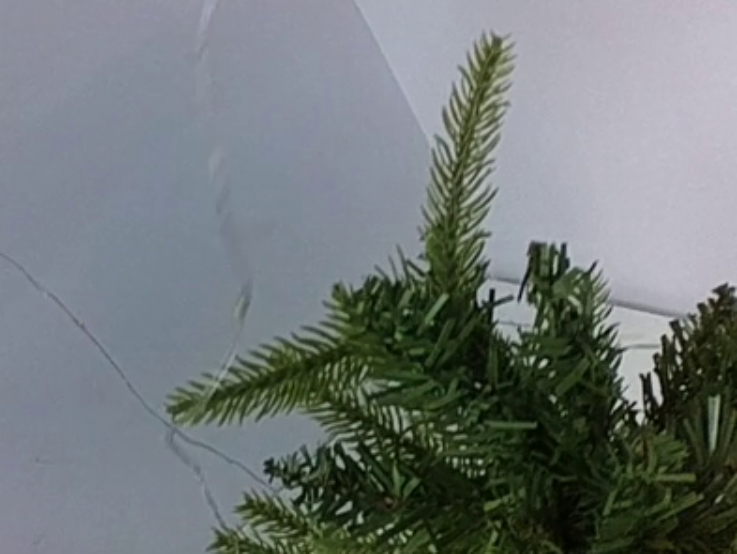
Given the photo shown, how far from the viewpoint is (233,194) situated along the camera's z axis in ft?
2.089

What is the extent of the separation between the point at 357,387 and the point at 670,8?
0.443m

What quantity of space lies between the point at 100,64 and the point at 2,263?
7.95 inches

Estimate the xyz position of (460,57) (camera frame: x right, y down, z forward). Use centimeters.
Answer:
(10.0, -23.3, 65.8)

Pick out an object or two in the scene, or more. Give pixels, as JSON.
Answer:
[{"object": "string", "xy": [45, 292]}]

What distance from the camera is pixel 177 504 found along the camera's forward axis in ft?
2.087

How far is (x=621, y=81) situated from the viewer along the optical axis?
53.7 cm

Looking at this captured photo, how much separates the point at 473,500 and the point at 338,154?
57.6 cm

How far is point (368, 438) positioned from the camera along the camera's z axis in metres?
0.185

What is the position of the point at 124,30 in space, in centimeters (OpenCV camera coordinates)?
(-22.3, -23.4, 54.5)

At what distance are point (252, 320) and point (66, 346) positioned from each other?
19.7cm

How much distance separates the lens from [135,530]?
610mm

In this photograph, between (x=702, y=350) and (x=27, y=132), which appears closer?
(x=702, y=350)

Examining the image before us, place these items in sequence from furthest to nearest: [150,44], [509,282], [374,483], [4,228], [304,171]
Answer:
1. [509,282]
2. [304,171]
3. [150,44]
4. [4,228]
5. [374,483]

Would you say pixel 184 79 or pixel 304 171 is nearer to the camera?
pixel 184 79

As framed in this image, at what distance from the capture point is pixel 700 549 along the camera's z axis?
162 millimetres

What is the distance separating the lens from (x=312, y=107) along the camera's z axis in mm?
681

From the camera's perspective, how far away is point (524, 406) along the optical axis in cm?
15.7
